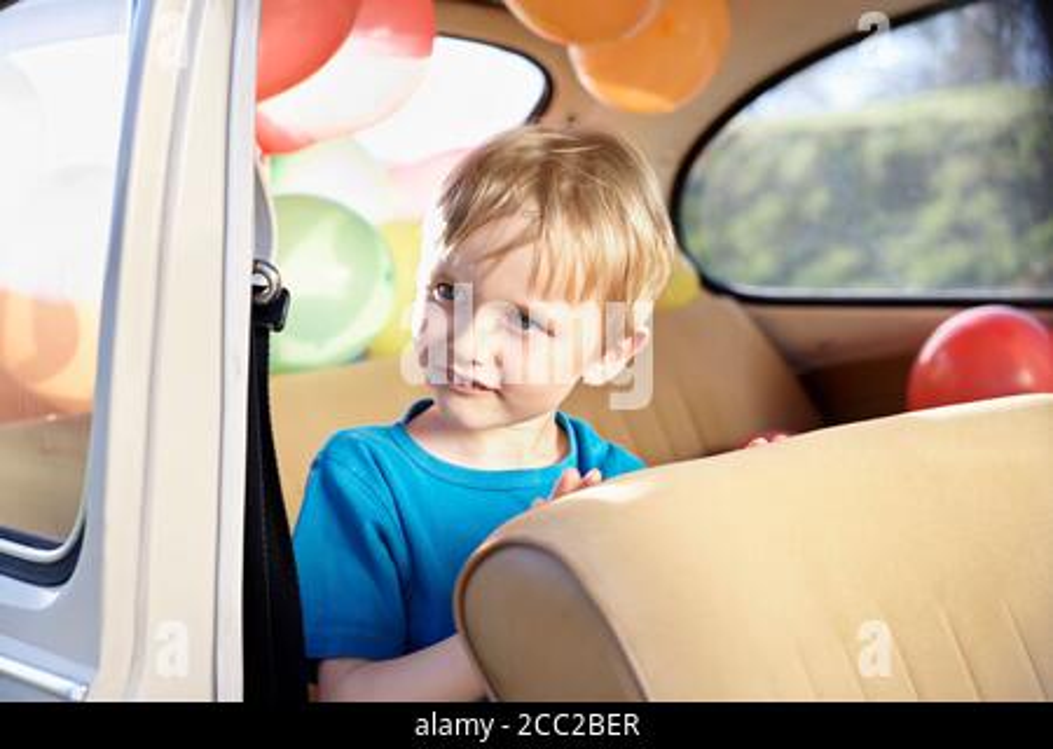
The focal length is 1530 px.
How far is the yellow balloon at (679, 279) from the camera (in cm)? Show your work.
Endpoints: (684, 256), (662, 309)
True size: about 14.5 cm
Size in pixels = sqrt((684 - 662)^2 + (309 - 256)^2) = 57 px
Distance = focal length * true size / size in pixels = 1530 * 14.5 / 57 = 389.2 cm
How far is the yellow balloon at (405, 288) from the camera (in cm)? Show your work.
Endpoints: (403, 220), (388, 356)
True size: about 28.2 cm
Size in pixels = sqrt((403 - 388)^2 + (356 - 220)^2) = 137 px
Distance = focal length * true size / size in pixels = 1530 * 28.2 / 137 = 314.9 cm
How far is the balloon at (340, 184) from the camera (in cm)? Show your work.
Endpoints: (268, 166), (393, 200)
True size: about 26.9 cm
Size in pixels = sqrt((393 - 268)^2 + (200 - 166)^2) = 130 px
Distance = focal length * true size / size in pixels = 1530 * 26.9 / 130 = 316.6 cm
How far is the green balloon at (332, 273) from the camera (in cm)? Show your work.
Endpoints: (309, 194), (309, 370)
True size: about 33.3 cm
Size in pixels = 370 - 194 = 176 px
Distance = focal length * true size / size in pixels = 1530 * 33.3 / 176 = 289.5 cm
